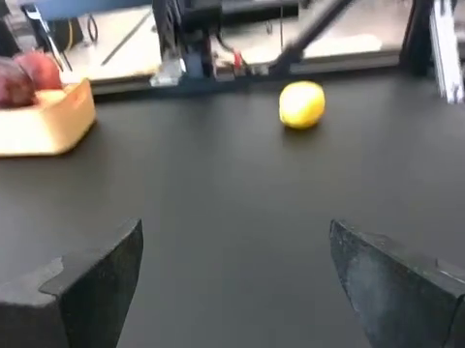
[request] If a pointer landed on the yellow lemon when it was meant for the red fruit located at column 3, row 85, which direction would correct it, left or right?
[reply] Left
[request] If this photo were rotated 180 degrees, which side would the yellow basket located at column 42, row 130 be on, right or left?
[reply] Right
[request] Is the yellow basket located at column 42, row 130 closer to the image's right edge than to its left edge?
[reply] No
[request] Which half of a non-mirrored copy of this photo contains the red fruit located at column 3, row 85, right or left?
[reply] Left
